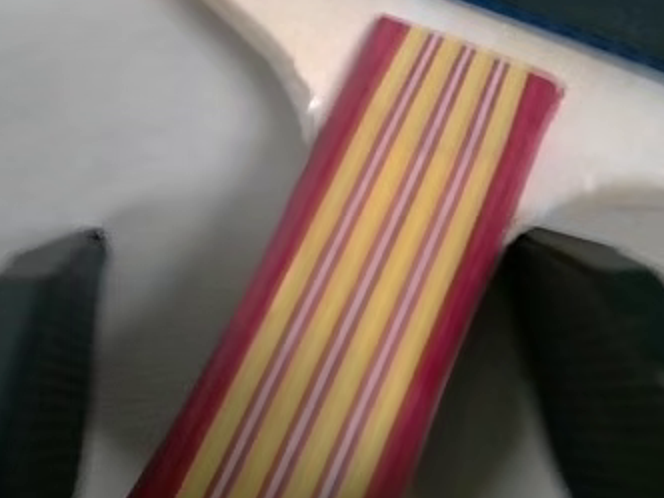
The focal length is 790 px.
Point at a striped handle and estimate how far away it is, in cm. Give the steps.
Position in the image: (361, 303)
Endpoints: (235, 320), (427, 423)
Span in the image = sqrt((427 - 235)^2 + (423 - 320)^2) = 218 px
Actual span ≈ 2.3 cm
Distance from the camera = focal length * actual span / span in the image = 790 * 2.3 / 218 = 8.3 cm
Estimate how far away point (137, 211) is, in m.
0.113
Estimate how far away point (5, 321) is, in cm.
7.5
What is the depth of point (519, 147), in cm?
9.9
